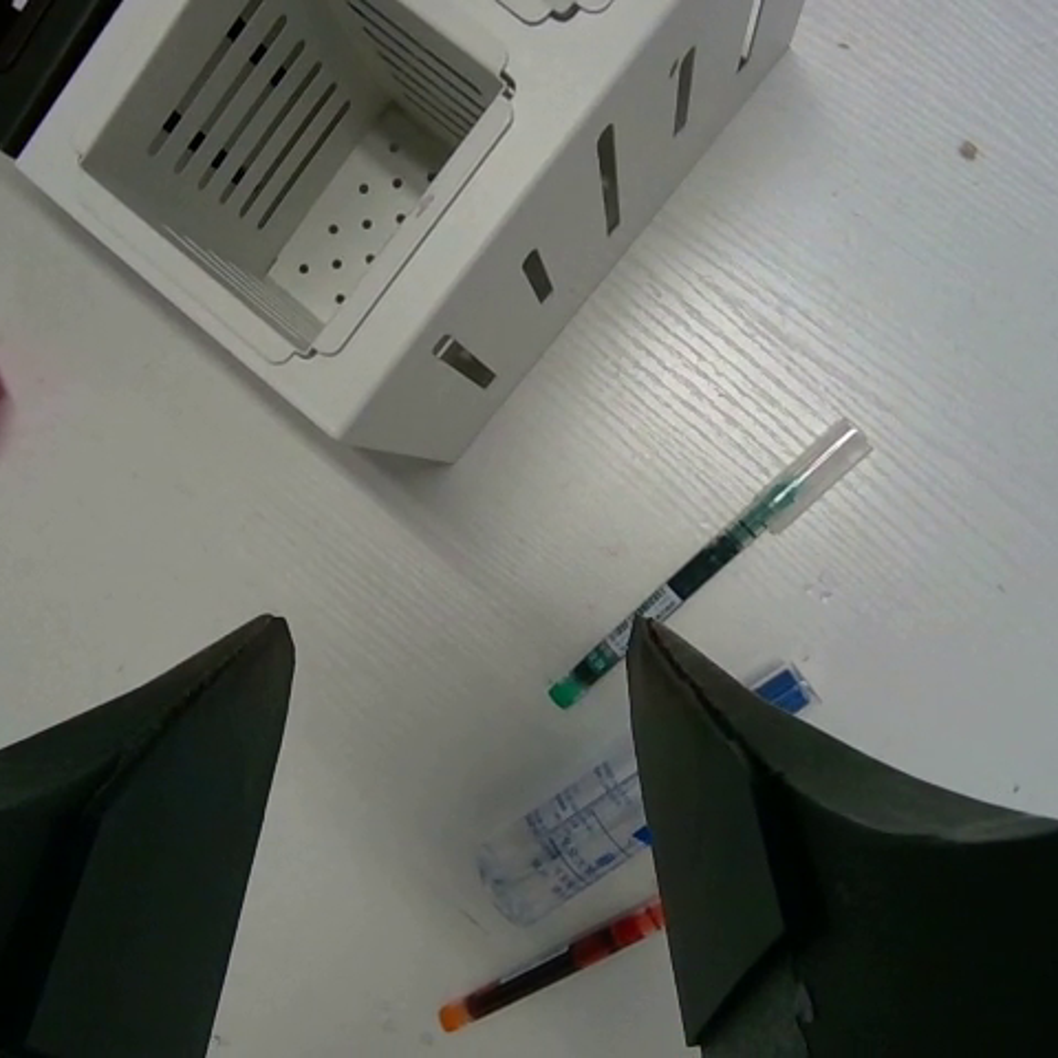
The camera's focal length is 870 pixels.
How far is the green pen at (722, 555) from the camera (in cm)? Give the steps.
True span ~ 14.4 cm
Opposite edges: (557, 705), (861, 430)
Span in pixels = sqrt((861 - 557)**2 + (705 - 430)**2) = 410 px
Distance from the camera = focal length * true span / span in pixels = 870 * 14.4 / 410 = 30.6 cm
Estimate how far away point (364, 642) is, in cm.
33.2
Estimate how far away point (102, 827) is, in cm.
8.0
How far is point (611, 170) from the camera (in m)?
0.226
